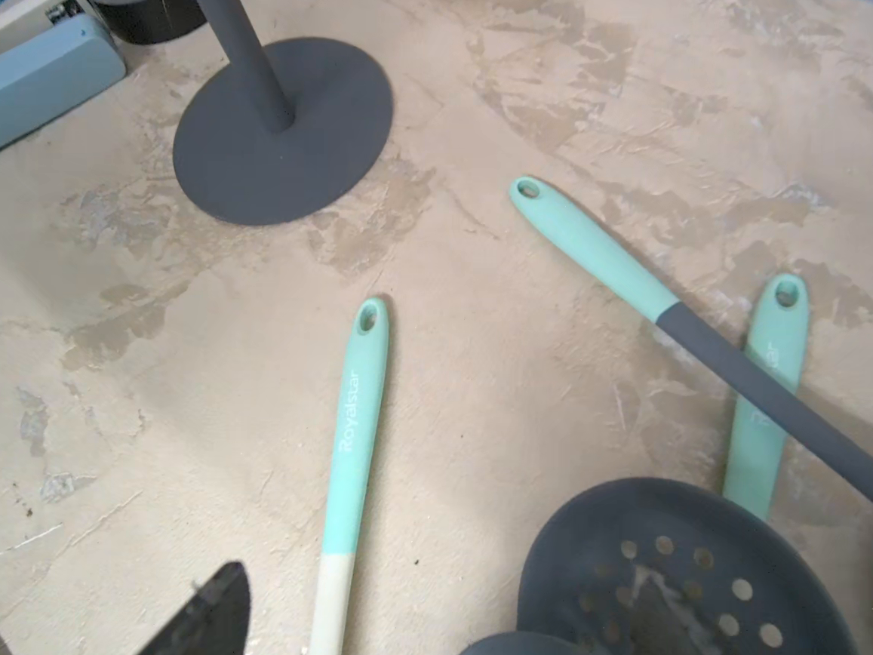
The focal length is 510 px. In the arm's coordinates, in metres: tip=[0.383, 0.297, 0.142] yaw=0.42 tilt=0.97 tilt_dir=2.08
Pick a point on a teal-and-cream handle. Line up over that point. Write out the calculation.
Teal-and-cream handle: pixel (352, 460)
Going straight down, the gripper lands at: (483, 606)
Error right in the image ≈ -0.055 m
Error up in the image ≈ 0.052 m
Image right, in the arm's axes = (cos(yaw), sin(yaw)) = (cos(0.42), sin(0.42)) = (0.913, 0.408)
Image up, in the arm's axes = (-sin(yaw), cos(yaw)) = (-0.408, 0.913)
Move = error right · image right + error up · image up = -0.055 · (0.913, 0.408) + 0.052 · (-0.408, 0.913) = (-0.071, 0.025) m
Goal = tip + move = (0.383, 0.297) + (-0.071, 0.025) = (0.312, 0.322) m
Distance to move = √((-0.071)² + 0.025²) = 0.075 m
Lined up before the move (within 0.02 m)? 0.075 ≥ 0.02, so no
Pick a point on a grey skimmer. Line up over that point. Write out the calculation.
Grey skimmer: pixel (774, 552)
Going straight down, the gripper lands at: (483, 606)
Error right in the image ≈ 0.091 m
Error up in the image ≈ 0.014 m
Image right, in the arm's axes = (cos(yaw), sin(yaw)) = (cos(0.42), sin(0.42)) = (0.913, 0.408)
Image up, in the arm's axes = (-sin(yaw), cos(yaw)) = (-0.408, 0.913)
Move = error right · image right + error up · image up = 0.091 · (0.913, 0.408) + 0.014 · (-0.408, 0.913) = (0.077, 0.050) m
Goal = tip + move = (0.383, 0.297) + (0.077, 0.050) = (0.460, 0.347) m
Distance to move = √(0.077² + 0.050²) = 0.092 m
Lined up before the move (within 0.02 m)? 0.092 ≥ 0.02, so no
